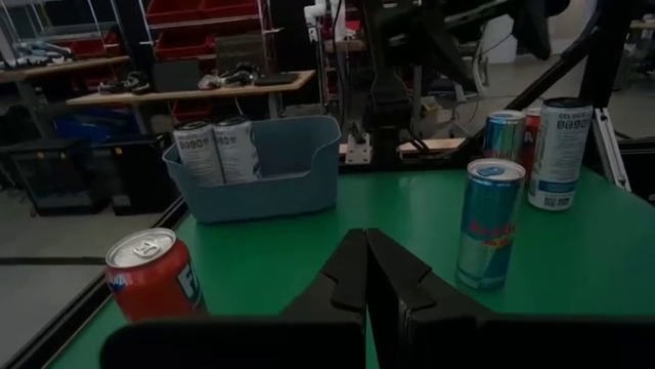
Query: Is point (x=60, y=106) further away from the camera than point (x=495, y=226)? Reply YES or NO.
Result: YES.
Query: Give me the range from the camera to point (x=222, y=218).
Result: ~0.525 m.
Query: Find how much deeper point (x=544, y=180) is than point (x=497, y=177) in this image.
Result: ~0.159 m.
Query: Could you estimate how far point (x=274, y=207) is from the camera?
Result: ~0.520 m.
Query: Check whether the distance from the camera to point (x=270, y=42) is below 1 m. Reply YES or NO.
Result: NO.
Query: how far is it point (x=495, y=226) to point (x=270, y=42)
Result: ~3.372 m.
